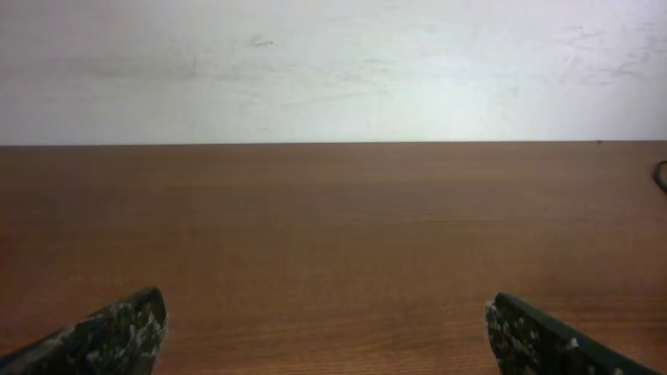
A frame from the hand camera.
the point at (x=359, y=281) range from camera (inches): 13.1
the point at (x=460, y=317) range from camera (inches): 11.8
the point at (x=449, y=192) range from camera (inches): 19.2
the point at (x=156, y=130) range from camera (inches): 23.5
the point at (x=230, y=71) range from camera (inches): 21.9
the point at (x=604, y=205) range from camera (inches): 18.5
